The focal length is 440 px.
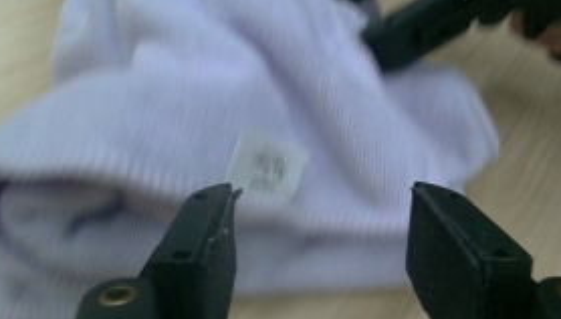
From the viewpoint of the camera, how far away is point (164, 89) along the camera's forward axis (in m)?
0.148

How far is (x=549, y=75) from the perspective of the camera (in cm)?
31.6

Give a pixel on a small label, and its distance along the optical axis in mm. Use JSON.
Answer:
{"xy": [267, 164], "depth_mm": 155}

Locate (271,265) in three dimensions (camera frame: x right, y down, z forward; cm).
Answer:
(-0.4, 4.1, 16.8)

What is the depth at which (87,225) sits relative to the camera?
144 mm

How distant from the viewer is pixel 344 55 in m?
0.172

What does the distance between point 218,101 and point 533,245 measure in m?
0.172

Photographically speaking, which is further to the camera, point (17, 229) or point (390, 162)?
point (390, 162)

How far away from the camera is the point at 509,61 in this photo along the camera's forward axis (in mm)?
313

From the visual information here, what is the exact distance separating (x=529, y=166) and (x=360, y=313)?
0.484 ft

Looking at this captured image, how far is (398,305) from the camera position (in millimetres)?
179

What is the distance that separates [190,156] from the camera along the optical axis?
138 mm

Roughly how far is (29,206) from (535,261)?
0.218 metres

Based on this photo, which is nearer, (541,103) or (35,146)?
(35,146)

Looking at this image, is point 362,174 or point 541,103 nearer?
point 362,174

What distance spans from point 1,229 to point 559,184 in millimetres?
271

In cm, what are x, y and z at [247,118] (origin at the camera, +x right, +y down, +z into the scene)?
(-1.2, -1.4, 15.6)

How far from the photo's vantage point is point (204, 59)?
0.158 meters
